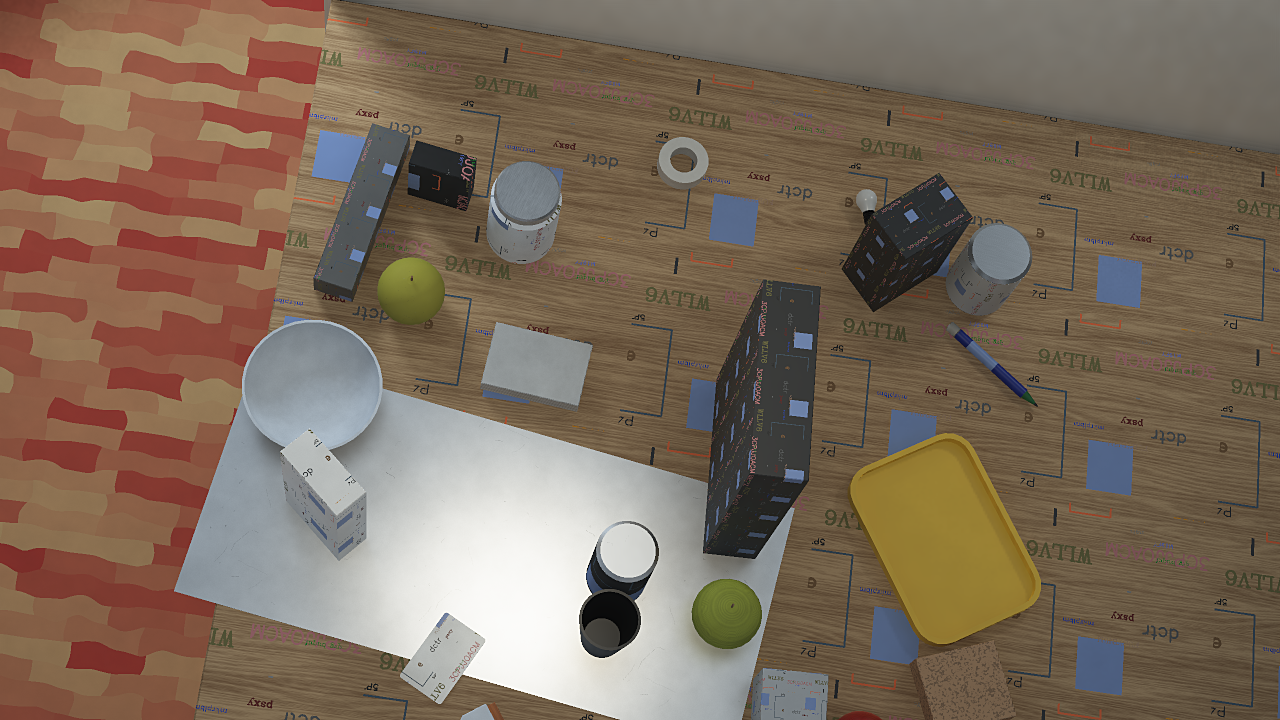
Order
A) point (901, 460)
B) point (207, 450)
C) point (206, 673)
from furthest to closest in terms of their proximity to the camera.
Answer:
point (207, 450)
point (901, 460)
point (206, 673)

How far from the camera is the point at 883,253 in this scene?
2.423 meters

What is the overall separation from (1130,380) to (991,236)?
252 millimetres

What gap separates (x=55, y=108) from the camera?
3293 mm

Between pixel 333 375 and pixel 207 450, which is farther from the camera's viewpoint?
pixel 207 450

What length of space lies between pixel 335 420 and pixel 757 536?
48.3cm

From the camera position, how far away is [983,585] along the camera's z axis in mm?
2441

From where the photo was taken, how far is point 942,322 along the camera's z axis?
2.543m

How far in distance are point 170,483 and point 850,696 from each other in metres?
1.179

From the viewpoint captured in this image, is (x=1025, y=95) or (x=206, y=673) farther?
(x=1025, y=95)

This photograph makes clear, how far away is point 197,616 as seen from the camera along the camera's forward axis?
3.070 m

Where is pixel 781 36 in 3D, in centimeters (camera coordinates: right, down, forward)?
(16.4, -37.6, 254.9)

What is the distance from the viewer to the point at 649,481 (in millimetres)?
2438

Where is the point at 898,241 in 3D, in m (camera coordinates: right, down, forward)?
(0.281, -0.129, 2.386)

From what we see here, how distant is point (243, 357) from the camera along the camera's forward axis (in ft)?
10.499

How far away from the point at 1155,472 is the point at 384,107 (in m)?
0.983

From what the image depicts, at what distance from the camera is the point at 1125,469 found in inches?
98.80

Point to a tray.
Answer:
(944, 539)
